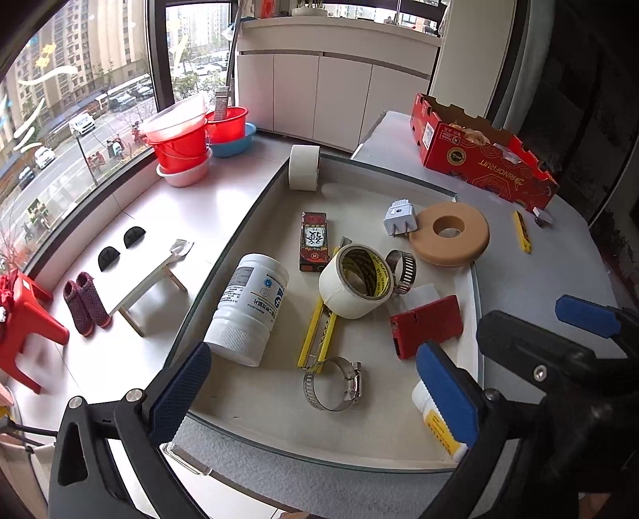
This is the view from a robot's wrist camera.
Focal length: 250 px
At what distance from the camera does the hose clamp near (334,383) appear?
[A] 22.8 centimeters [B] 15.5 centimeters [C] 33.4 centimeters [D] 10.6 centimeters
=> B
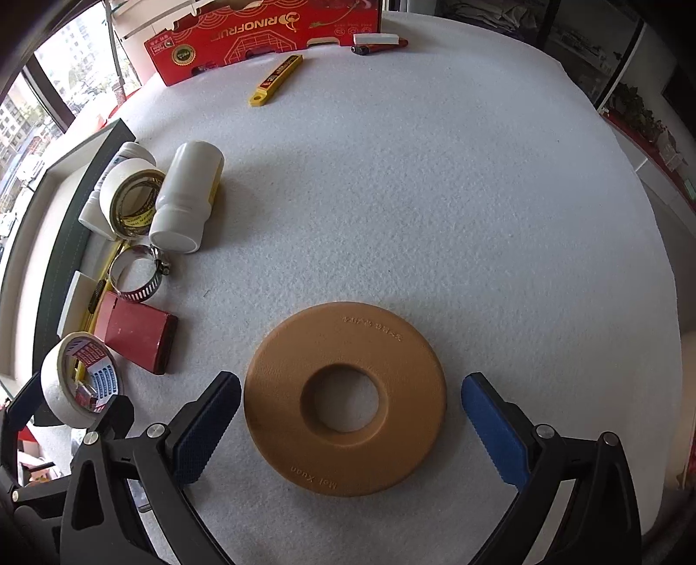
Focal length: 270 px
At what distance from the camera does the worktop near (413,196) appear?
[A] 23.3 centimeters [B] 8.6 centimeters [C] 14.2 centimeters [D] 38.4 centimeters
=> C
